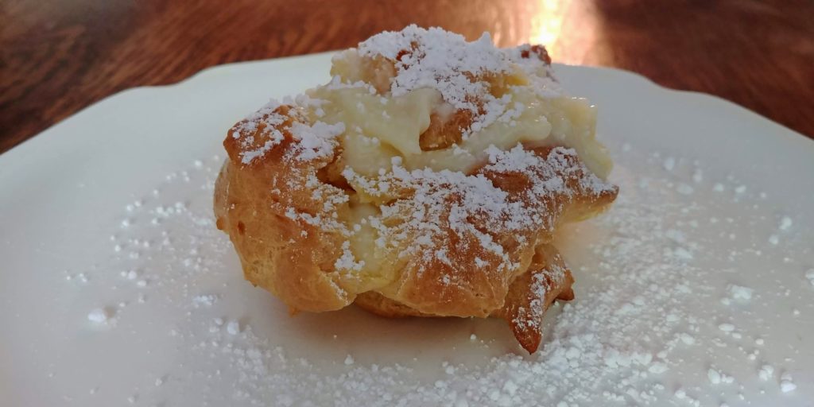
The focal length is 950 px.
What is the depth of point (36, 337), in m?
0.19
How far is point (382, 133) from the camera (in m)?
0.19
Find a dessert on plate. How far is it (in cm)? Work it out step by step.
Pixel: (416, 181)
Edges: (215, 204), (609, 162)
Size in pixels = √((609 − 215)² + (204 − 162)²) = 396 px
Physical size ≈ 8.0 cm
Distance from the camera = focal length × physical size / size in pixels = 950 × 8.0 / 396 = 19.2 cm
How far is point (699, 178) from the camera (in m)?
0.24
